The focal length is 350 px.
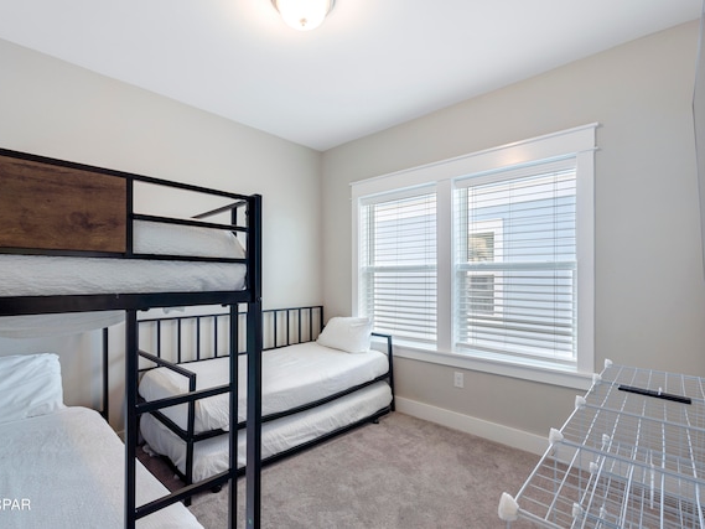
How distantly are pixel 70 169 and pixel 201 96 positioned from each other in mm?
2156

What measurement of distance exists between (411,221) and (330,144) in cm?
130

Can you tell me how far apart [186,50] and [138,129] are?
2.53ft

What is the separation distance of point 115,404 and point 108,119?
2.03 m

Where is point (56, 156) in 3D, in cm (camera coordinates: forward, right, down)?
(214, -190, -69)

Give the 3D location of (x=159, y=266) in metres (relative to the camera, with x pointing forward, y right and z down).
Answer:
(1.04, -0.60, 0.01)

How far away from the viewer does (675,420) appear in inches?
81.9

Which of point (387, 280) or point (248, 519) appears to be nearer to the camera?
point (248, 519)

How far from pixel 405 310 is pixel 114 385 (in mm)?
2413

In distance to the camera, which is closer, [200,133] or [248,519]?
[248,519]

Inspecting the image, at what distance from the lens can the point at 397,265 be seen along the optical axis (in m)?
3.35

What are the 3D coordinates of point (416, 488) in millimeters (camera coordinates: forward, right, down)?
(2048, 374, 1318)

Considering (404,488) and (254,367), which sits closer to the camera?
(254,367)

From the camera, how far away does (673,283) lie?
204 centimetres

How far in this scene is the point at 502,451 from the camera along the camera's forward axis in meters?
2.50

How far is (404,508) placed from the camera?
1876mm

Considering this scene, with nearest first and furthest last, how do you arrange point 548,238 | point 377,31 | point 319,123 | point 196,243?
point 196,243
point 377,31
point 548,238
point 319,123

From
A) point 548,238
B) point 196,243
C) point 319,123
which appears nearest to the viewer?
point 196,243

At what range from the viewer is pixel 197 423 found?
1887 millimetres

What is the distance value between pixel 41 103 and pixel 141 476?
91.5 inches

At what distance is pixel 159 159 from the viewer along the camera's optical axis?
2627mm

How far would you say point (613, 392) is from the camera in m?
2.20

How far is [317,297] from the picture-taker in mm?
3856
